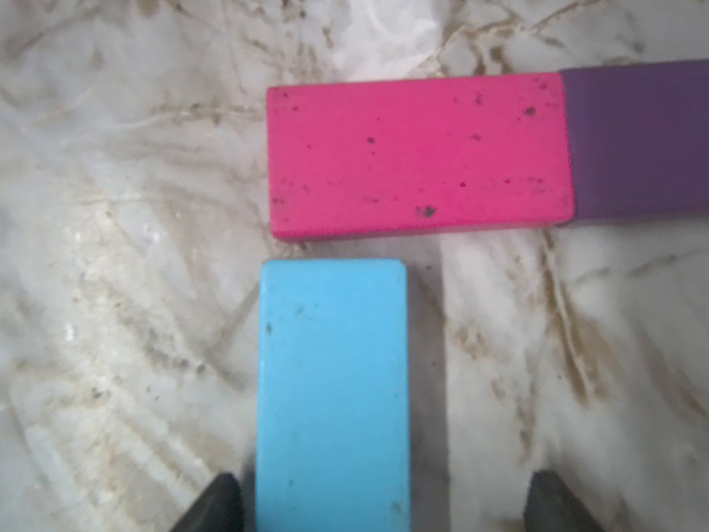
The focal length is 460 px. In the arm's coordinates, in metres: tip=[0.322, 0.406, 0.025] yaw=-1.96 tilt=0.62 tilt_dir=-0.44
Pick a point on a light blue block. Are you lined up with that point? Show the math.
Light blue block: pixel (334, 397)
Going straight down, the gripper lands at: (389, 497)
Offset right in the picture ≈ -0.012 m
Offset up in the picture ≈ 0.020 m
Picture right, in the arm's axes = (cos(yaw), sin(yaw)) = (cos(-1.96), sin(-1.96)) = (-0.379, -0.925)
Picture up, in the arm's axes = (-sin(yaw), cos(yaw)) = (0.925, -0.379)
Move = offset right × picture right + offset up × picture up = -0.012 × (-0.379, -0.925) + 0.020 × (0.925, -0.379) = (0.023, 0.004) m
Target = tip + move = (0.322, 0.406) + (0.023, 0.004) = (0.345, 0.410) m
Distance to move = √(0.023² + 0.004²) = 0.023 m
Lined up (within 0.02 m)? 0.023 ≥ 0.02, so no
